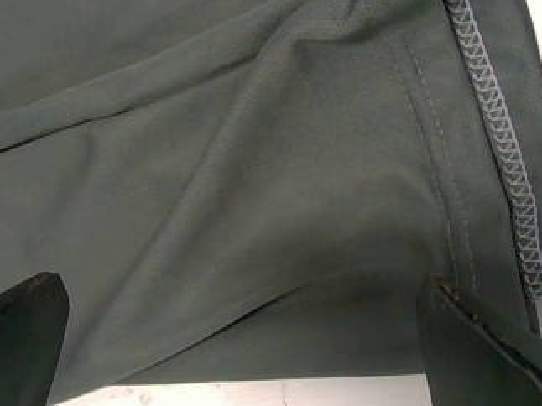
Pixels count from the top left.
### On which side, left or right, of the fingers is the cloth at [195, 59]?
left

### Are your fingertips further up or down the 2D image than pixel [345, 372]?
up

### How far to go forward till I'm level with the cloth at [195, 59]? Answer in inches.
4.0

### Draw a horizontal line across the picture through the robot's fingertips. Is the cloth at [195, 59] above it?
yes

